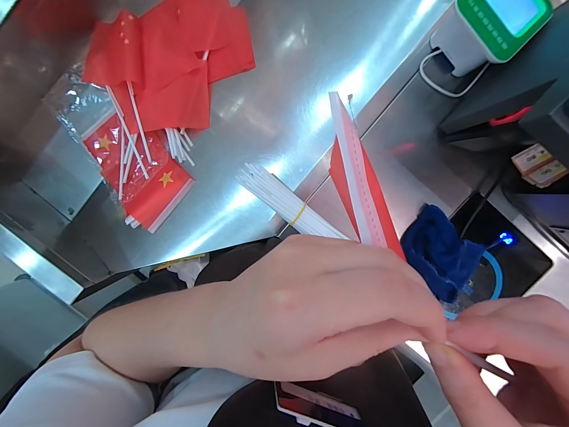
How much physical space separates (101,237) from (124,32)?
1.347 ft

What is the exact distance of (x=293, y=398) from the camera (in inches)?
6.06

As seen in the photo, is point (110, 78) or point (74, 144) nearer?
point (110, 78)

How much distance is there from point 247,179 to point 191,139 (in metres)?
0.165

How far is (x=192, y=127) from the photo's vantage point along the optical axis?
480 millimetres

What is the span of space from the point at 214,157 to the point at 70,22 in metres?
0.415

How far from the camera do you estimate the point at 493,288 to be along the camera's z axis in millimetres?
442

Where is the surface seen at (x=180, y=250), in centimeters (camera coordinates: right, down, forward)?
(-20.7, 7.4, 48.0)

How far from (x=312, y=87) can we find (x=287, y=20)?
0.150 metres

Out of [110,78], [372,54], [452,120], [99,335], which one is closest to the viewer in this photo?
[99,335]

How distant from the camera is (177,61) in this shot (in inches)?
18.34

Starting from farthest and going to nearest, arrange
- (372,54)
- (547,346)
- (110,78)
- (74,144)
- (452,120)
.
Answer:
(74,144) > (110,78) > (372,54) > (452,120) > (547,346)

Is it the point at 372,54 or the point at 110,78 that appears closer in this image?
the point at 372,54

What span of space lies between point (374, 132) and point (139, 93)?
457 mm

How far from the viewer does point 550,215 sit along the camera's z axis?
400mm

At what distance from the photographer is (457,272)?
0.419 m

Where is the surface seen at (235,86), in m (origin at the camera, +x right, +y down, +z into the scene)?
(-0.093, -0.243, 0.463)

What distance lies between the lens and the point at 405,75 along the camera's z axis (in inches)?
16.10

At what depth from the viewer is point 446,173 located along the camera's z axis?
1.411 feet

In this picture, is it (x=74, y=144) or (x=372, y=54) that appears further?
(x=74, y=144)

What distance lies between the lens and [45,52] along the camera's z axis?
49.8cm

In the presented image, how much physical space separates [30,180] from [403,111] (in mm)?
799

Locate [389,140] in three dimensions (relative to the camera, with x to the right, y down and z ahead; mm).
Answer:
(184, -127, 423)
